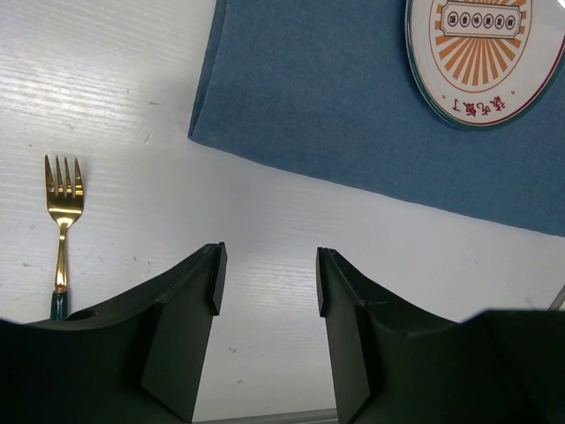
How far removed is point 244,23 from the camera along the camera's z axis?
0.839 feet

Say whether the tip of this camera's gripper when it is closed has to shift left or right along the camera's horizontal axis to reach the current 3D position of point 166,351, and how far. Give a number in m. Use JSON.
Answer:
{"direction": "left", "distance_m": 0.023}

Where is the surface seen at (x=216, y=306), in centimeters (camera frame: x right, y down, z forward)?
(-2.7, 3.8, 14.4)

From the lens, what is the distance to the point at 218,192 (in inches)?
11.49

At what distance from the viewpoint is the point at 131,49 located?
0.798 ft

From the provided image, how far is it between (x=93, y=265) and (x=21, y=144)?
0.331 ft

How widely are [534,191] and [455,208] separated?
0.396 feet

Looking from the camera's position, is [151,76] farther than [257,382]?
No

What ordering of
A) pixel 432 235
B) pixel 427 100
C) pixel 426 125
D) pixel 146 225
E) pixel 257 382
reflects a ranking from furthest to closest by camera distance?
pixel 432 235 > pixel 257 382 > pixel 426 125 > pixel 427 100 > pixel 146 225

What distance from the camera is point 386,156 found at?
329 millimetres

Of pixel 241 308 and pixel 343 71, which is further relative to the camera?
pixel 241 308

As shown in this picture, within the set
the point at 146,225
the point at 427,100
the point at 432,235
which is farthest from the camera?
the point at 432,235

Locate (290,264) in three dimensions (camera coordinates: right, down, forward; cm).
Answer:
(0.7, 4.7, 33.4)

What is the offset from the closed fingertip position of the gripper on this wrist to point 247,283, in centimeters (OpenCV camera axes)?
(-2.7, 4.7, 17.5)

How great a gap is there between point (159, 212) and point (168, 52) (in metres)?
0.12

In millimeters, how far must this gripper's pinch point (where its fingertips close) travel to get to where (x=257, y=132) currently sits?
155

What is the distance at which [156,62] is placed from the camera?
251 mm

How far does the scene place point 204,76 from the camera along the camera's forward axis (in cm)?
26.0

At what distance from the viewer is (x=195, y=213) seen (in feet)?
0.95

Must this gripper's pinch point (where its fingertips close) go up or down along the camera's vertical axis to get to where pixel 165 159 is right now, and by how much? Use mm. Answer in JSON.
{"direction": "up", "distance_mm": 60}

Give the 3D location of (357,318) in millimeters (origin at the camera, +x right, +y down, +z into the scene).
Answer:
(16, 23, 76)

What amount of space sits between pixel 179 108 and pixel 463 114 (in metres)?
0.27

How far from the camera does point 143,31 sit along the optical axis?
243 millimetres

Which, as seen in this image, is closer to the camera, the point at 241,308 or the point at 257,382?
the point at 241,308

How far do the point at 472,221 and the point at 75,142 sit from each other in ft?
1.32

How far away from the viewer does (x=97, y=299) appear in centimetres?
28.3

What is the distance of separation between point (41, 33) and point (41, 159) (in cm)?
8.3
